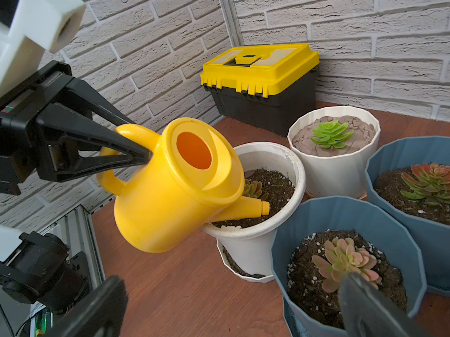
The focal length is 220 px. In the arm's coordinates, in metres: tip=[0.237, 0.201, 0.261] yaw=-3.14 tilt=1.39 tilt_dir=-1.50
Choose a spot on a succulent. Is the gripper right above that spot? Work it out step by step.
Succulent: pixel (350, 259)
Where the gripper would land: below the image
Offset right in the image ≈ 0.073 m
Offset up in the image ≈ 0.083 m
Image right, in the arm's axes = (cos(yaw), sin(yaw)) = (cos(-3.14), sin(-3.14)) = (-1.000, -0.002)
Image up, in the arm's axes = (-sin(yaw), cos(yaw)) = (0.002, -1.000)
Move = offset right × image right + offset up × image up = 0.073 × (-1.000, -0.002) + 0.083 × (0.002, -1.000) = (-0.073, -0.083) m
New position = tip + move = (0.237, 0.201) + (-0.073, -0.083) = (0.164, 0.118) m
Distance to move = √((-0.073)² + (-0.083)²) = 0.111 m
Lined up (within 0.02 m)? 0.111 ≥ 0.02, so no
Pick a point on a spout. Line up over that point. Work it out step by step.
Spout: pixel (248, 207)
Where the gripper would land: below the image
Offset right in the image ≈ -0.023 m
Offset up in the image ≈ 0.141 m
Image right, in the arm's axes = (cos(yaw), sin(yaw)) = (cos(-3.14), sin(-3.14)) = (-1.000, -0.002)
Image up, in the arm's axes = (-sin(yaw), cos(yaw)) = (0.002, -1.000)
Move = offset right × image right + offset up × image up = -0.023 × (-1.000, -0.002) + 0.141 × (0.002, -1.000) = (0.023, -0.141) m
New position = tip + move = (0.237, 0.201) + (0.023, -0.141) = (0.260, 0.060) m
Distance to move = √(0.023² + (-0.141)²) = 0.143 m
Lined up to begin with (within 0.02 m)? 0.143 ≥ 0.02, so no
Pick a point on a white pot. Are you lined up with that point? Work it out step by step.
White pot: pixel (335, 173)
Where the gripper would land: below the image
Offset right in the image ≈ 0.101 m
Offset up in the image ≈ 0.220 m
Image right, in the arm's axes = (cos(yaw), sin(yaw)) = (cos(-3.14), sin(-3.14)) = (-1.000, -0.002)
Image up, in the arm's axes = (-sin(yaw), cos(yaw)) = (0.002, -1.000)
Move = offset right × image right + offset up × image up = 0.101 × (-1.000, -0.002) + 0.220 × (0.002, -1.000) = (-0.101, -0.220) m
New position = tip + move = (0.237, 0.201) + (-0.101, -0.220) = (0.136, -0.019) m
Distance to move = √((-0.101)² + (-0.220)²) = 0.242 m
Lined up (within 0.02 m)? 0.242 ≥ 0.02, so no
